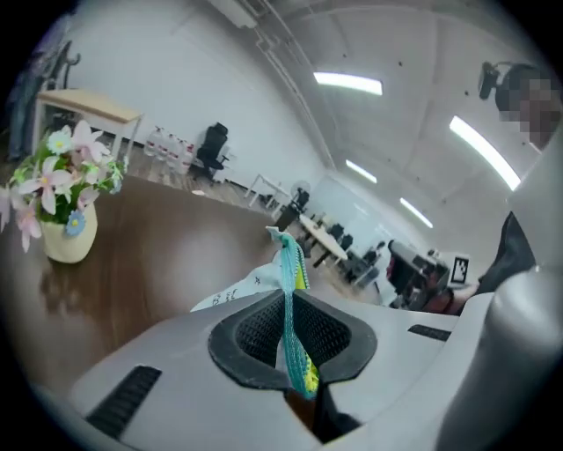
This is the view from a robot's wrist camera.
Say which is nearer to the lens: pixel [233, 172] or pixel [220, 162]. pixel [220, 162]
Say the depth of pixel [201, 189]. In m, please. No need to be exact. Number only. 2.1
How far does pixel [327, 218] lie from the point of view of this shot (m)? No need to be exact. Number only. 4.5
Please determine how far apart pixel [206, 181] and pixel [233, 172] are. In m, please. No need to be exact. Number only. 1.0
Give me the depth of pixel [354, 184]. In m, please. No need to be exact. Number only. 5.2
